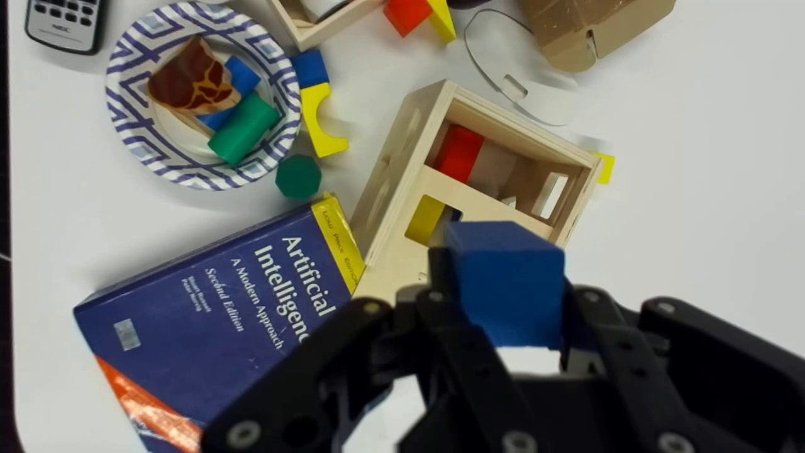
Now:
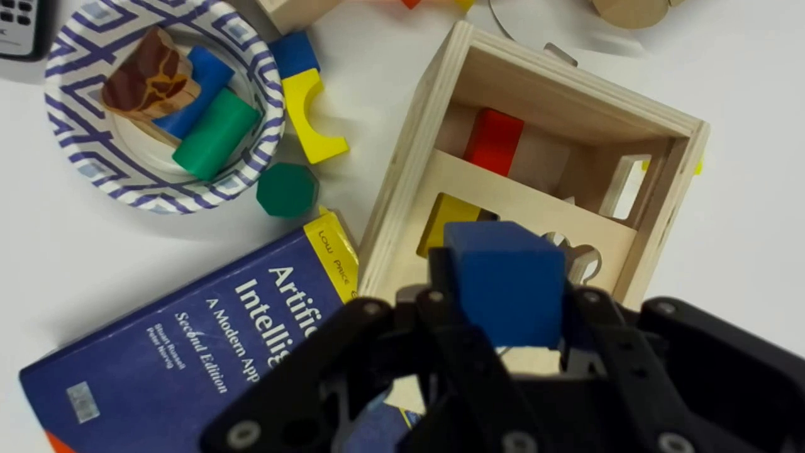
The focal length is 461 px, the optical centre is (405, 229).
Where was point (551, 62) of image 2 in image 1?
[507, 112]
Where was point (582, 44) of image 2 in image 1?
[531, 77]
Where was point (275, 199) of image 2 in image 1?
[289, 184]
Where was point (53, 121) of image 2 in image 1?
[112, 109]
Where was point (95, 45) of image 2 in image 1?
[147, 48]
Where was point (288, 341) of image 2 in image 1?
[293, 294]
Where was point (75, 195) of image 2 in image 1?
[115, 165]
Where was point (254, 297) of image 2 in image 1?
[269, 259]
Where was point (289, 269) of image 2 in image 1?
[298, 239]
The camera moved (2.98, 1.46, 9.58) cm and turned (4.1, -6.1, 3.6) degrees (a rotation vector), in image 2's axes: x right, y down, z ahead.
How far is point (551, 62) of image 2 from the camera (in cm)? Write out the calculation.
In image 1: (507, 112)
Lens distortion: small
With the camera's turn undone = (507, 112) rotated by (-4.1, 6.1, -3.6) degrees = (551, 136)
Disparity in y = 136 - 62 = 74 px
Pixels from centre = 136 - 229 = -93 px
Depth = (focal length * move down - pixels from centre * move ahead) / disparity = (461 * 1.46 - (-93) * 9.58) / 74 = (673.06 - (-890.94)) / 74 = 1564 / 74 = 21.1 cm
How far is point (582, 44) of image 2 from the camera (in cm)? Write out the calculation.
In image 1: (531, 77)
Lens distortion: small
With the camera's turn undone = (531, 77) rotated by (-4.1, 6.1, -3.6) degrees = (573, 99)
Disparity in y = 99 - 44 = 55 px
Pixels from centre = 99 - 229 = -130 px
Depth = (focal length * move down - pixels from centre * move ahead) / disparity = (461 * 1.46 - (-130) * 9.58) / 55 = (673.06 - (-1245.4)) / 55 = 1918.46 / 55 = 34.9 cm
